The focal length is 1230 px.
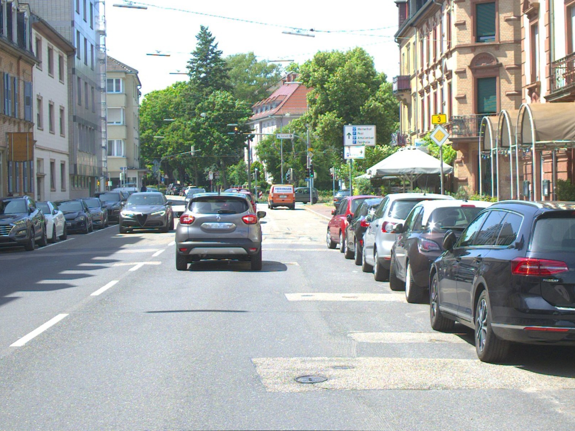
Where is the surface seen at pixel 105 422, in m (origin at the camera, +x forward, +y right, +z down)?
(8.30, -1.22, 1.39)

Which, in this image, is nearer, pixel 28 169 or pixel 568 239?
pixel 568 239

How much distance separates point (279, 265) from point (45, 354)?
15.0m

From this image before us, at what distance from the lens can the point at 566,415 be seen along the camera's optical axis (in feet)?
28.6

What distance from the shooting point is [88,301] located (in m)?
17.4

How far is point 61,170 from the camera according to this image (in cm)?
6414

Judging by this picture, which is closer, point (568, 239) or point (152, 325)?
point (568, 239)

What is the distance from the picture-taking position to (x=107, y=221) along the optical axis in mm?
54792

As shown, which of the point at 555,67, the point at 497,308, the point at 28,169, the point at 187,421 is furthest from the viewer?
the point at 28,169

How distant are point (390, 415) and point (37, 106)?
167 ft

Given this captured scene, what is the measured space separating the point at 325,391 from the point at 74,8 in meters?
64.9

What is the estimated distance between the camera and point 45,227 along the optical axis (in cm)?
3675

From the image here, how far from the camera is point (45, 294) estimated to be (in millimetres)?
19212

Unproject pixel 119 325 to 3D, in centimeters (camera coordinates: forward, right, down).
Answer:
(1455, -199, 130)

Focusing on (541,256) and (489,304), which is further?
(489,304)

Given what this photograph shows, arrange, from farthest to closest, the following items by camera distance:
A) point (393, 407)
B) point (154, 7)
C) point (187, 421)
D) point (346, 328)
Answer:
point (154, 7) > point (346, 328) > point (393, 407) > point (187, 421)

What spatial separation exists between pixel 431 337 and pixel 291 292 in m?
6.07

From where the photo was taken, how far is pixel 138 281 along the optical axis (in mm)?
21270

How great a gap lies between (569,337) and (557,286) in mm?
423

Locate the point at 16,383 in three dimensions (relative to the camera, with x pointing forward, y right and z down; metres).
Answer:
(9.91, -2.19, 1.35)

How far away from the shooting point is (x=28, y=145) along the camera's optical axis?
176ft

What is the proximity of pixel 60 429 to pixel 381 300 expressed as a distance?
1044cm

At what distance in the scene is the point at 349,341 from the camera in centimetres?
1302
